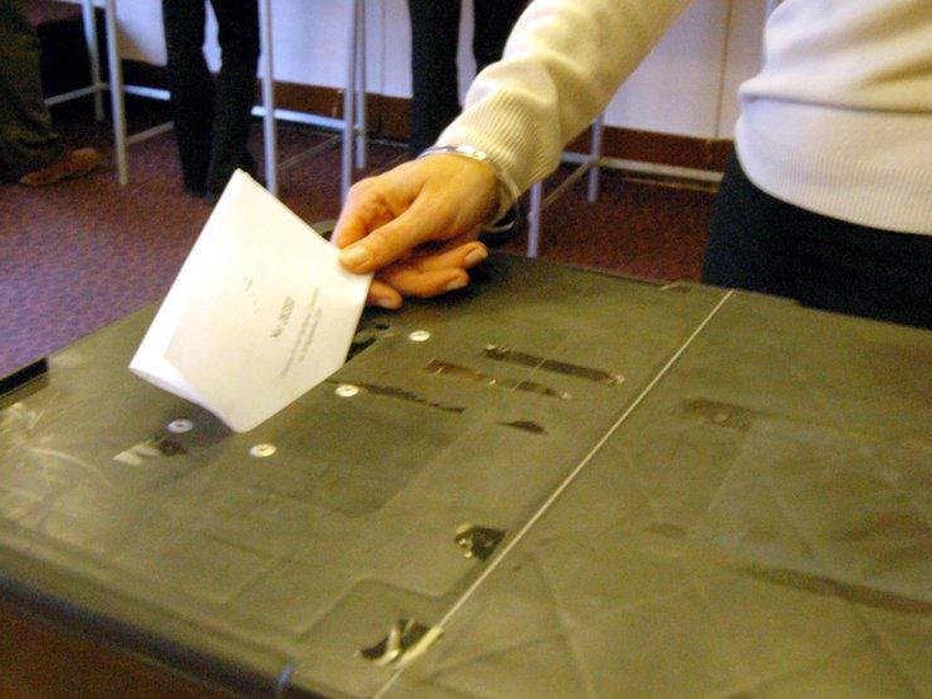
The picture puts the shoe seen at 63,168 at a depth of 3.779 m.
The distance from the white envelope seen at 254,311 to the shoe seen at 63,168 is 2.789 m.
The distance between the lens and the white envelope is 1.081 m.
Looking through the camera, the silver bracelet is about 1.301 m away.
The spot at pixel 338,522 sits 0.945 m from the camera.
